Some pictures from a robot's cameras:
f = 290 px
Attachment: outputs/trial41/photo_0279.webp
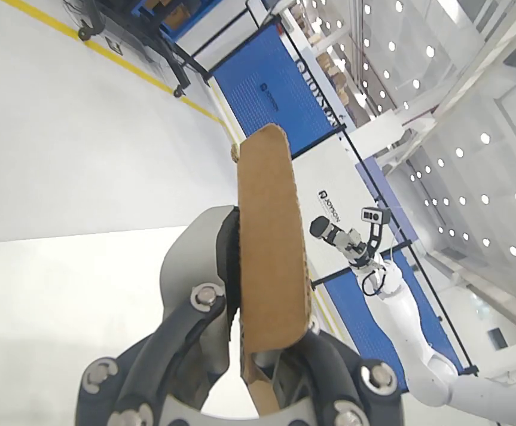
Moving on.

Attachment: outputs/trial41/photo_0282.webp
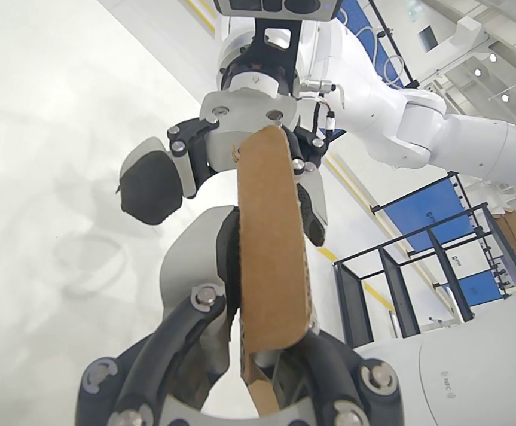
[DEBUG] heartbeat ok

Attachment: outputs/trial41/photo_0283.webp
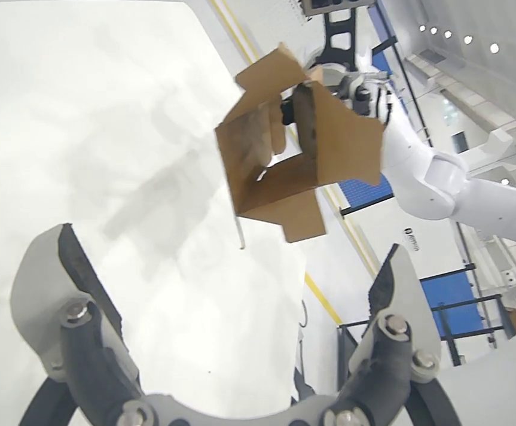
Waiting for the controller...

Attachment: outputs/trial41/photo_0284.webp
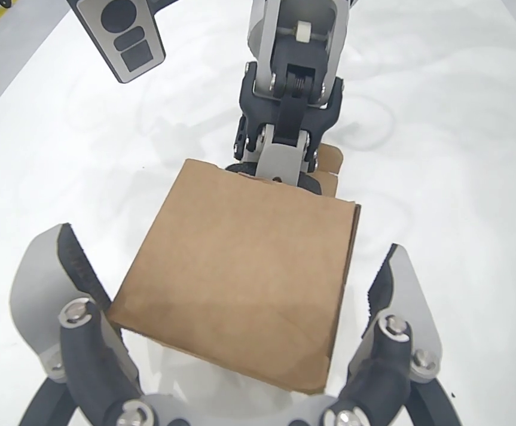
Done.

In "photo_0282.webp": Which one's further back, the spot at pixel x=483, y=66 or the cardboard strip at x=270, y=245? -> the spot at pixel x=483, y=66
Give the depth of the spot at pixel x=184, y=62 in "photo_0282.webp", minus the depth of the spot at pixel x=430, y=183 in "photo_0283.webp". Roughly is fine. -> 1.5 metres
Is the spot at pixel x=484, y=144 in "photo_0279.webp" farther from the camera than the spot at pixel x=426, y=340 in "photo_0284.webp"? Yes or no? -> yes
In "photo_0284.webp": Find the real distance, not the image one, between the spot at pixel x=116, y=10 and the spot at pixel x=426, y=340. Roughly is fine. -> ~0.2 metres
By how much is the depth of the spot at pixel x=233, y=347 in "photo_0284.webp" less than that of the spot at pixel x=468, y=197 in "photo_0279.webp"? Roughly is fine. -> 6.0 metres
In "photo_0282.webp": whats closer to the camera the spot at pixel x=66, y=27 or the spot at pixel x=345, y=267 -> the spot at pixel x=66, y=27
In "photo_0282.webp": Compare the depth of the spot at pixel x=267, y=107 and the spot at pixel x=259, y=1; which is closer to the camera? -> the spot at pixel x=259, y=1
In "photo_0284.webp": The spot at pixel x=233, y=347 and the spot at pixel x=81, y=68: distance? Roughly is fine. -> ~0.3 metres
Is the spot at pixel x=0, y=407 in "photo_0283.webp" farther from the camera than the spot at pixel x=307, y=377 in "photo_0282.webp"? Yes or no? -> yes
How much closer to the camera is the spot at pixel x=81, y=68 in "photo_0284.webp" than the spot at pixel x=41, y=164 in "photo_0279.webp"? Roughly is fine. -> 0.7 metres
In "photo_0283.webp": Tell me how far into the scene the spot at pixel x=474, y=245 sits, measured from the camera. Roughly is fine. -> ~4.1 metres
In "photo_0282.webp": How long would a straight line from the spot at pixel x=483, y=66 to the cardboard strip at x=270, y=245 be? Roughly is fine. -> ~6.6 metres
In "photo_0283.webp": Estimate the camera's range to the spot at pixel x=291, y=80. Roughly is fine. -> ~0.2 metres
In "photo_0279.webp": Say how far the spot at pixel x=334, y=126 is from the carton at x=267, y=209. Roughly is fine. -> ~3.4 metres
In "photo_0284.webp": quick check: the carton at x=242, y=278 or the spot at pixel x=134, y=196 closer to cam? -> the carton at x=242, y=278
